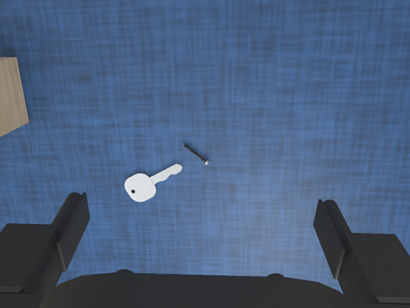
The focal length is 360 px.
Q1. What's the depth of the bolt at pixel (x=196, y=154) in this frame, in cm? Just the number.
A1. 31

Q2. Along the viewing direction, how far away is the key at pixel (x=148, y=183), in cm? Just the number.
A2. 33

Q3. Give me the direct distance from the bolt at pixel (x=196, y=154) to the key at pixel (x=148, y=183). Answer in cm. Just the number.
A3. 5

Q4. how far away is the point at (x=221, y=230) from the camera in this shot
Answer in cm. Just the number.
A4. 34

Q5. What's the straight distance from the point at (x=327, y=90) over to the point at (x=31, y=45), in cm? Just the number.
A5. 25

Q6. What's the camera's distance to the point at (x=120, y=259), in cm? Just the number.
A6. 37

